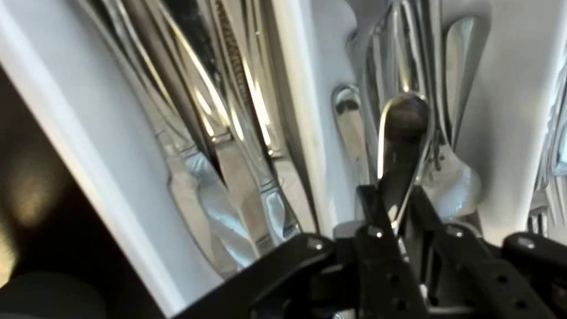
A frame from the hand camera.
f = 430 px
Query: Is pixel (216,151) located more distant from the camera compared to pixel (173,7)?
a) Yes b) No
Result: a) Yes
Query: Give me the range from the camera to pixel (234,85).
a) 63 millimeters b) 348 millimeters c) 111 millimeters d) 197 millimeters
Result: d) 197 millimeters
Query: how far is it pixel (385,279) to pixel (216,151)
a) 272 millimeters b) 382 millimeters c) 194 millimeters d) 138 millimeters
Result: d) 138 millimeters
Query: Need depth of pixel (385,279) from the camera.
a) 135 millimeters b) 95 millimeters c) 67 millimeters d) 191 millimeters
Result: b) 95 millimeters
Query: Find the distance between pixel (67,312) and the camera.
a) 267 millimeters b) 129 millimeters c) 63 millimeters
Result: a) 267 millimeters
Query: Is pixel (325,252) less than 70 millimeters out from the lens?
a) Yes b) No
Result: b) No
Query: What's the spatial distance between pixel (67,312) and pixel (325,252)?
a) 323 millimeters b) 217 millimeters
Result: b) 217 millimeters
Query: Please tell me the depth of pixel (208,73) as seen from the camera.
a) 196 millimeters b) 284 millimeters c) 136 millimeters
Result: a) 196 millimeters
